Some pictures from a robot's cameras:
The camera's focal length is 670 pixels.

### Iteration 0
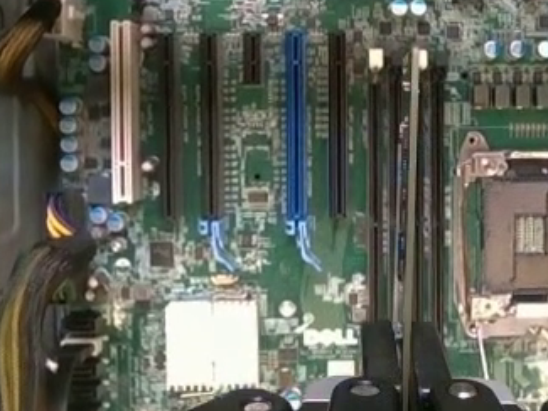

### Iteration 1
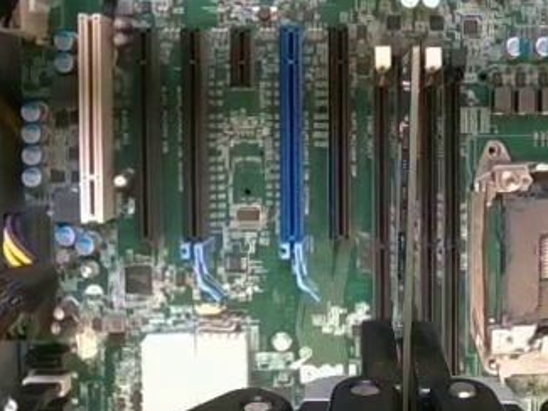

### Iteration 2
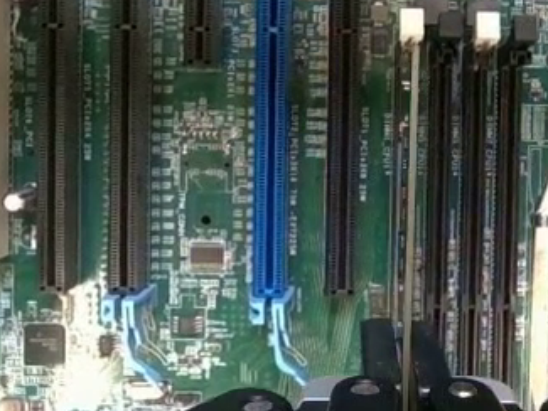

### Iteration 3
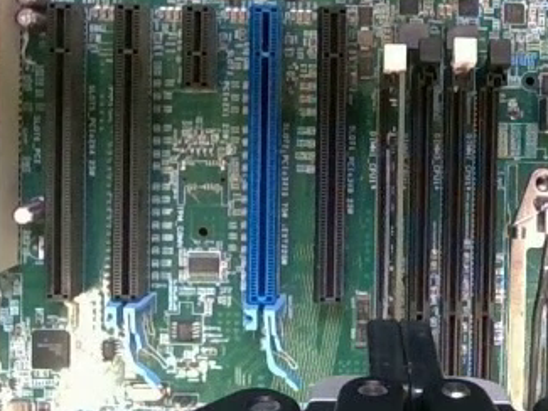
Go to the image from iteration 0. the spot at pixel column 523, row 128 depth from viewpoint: 31.6 centimeters.
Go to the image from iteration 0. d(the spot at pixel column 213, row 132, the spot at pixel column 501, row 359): 18.1 centimeters.
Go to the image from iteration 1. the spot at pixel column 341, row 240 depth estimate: 28.7 centimeters.
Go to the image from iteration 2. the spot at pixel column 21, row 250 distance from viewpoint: 20.5 centimeters.
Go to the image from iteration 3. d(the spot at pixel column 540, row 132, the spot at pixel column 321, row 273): 8.2 centimeters.
